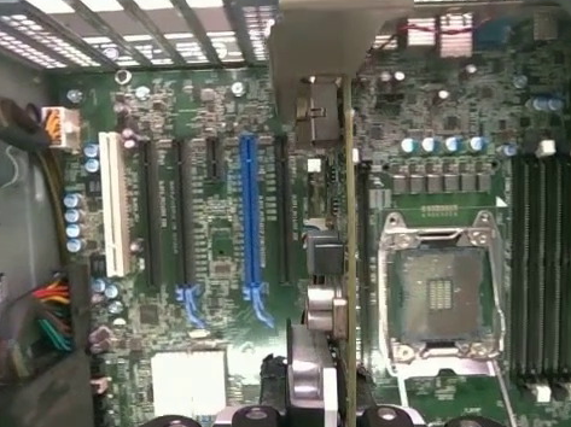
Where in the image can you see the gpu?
[349,237]

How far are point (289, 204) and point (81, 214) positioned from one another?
0.420 feet

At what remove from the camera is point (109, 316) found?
0.973 ft

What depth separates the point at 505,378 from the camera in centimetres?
29.5

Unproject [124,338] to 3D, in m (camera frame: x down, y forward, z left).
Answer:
(0.079, 0.297, 0.101)

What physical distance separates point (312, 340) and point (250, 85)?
0.646 feet

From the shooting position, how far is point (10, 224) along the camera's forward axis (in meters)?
0.251

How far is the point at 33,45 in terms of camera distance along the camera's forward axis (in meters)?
0.237

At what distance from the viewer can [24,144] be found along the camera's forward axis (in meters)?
0.237

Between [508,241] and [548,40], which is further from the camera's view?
[508,241]

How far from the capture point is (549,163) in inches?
11.08

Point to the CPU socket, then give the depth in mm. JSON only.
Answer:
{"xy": [440, 288], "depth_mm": 292}

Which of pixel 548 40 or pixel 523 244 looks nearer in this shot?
pixel 548 40

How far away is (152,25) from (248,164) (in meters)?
0.095

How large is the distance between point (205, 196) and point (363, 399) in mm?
199

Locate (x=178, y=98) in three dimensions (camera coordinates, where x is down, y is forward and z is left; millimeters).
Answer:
(-70, 291, 65)

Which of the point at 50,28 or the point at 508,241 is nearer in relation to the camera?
the point at 50,28

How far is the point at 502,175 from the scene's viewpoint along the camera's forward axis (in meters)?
0.289

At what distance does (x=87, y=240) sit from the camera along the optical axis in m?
0.294
